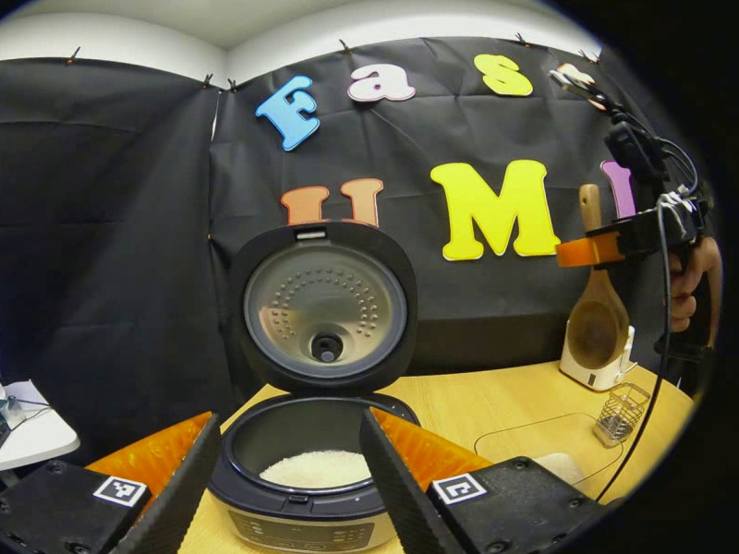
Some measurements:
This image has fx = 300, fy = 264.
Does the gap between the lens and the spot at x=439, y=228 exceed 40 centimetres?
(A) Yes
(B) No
A
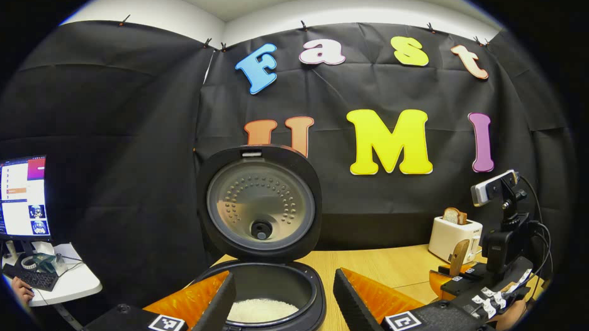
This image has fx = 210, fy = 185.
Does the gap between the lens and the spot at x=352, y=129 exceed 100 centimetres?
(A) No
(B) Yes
A
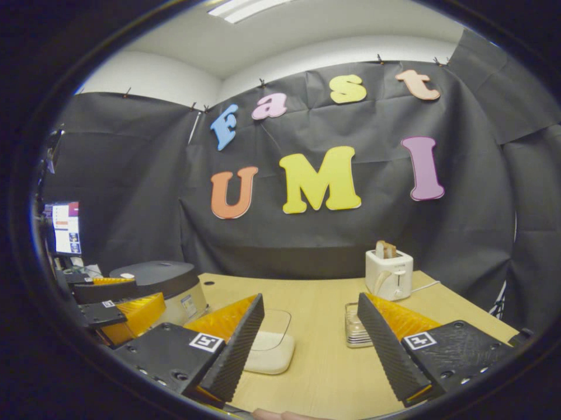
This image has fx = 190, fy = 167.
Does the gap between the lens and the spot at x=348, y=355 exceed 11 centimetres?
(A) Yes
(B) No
A
